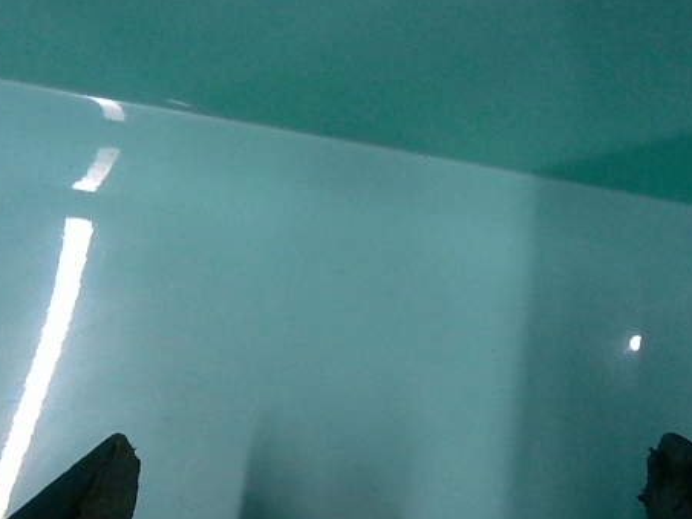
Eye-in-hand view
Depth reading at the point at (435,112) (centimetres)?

Close to 13.7 centimetres.

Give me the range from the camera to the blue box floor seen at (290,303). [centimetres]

14.5 centimetres or so.

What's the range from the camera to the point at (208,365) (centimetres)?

About 14.0 centimetres.

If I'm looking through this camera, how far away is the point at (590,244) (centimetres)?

I'd say 15.3 centimetres.

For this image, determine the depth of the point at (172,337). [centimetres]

Roughly 14.1 centimetres.

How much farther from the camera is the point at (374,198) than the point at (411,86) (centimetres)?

Close to 2.2 centimetres.

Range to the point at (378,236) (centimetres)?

Its depth is about 15.0 centimetres.

